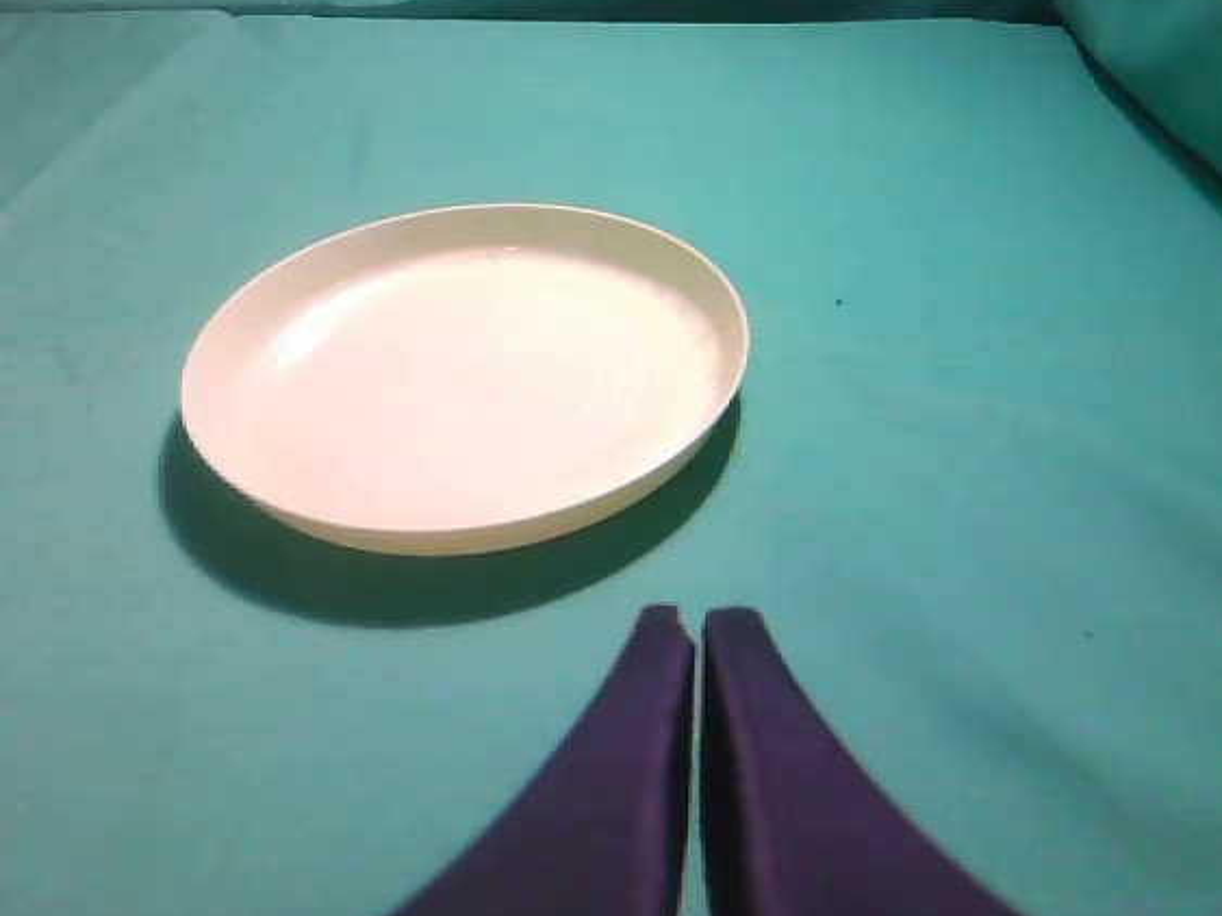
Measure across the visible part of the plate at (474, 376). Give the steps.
True size ≈ 17.9 cm
Edges: (184, 399), (744, 359)
Apparent size = sqrt((744 - 184)^2 + (399 - 359)^2) = 561 px
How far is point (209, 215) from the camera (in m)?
0.47
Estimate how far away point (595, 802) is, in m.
0.08
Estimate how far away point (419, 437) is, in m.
0.35
